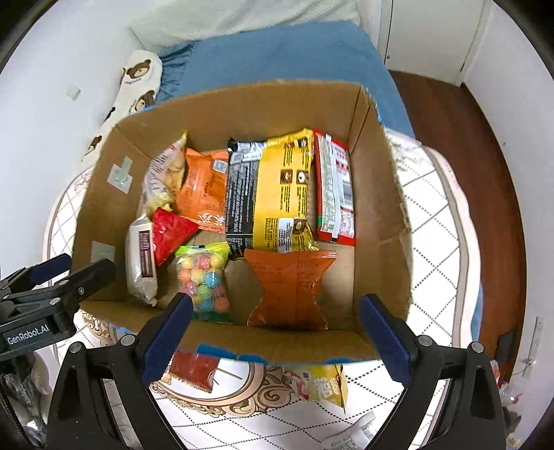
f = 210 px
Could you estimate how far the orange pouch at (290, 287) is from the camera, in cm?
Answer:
~18.8 cm
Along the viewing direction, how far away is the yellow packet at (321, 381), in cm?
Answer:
~15.7 cm
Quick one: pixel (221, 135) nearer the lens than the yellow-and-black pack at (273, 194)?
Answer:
no
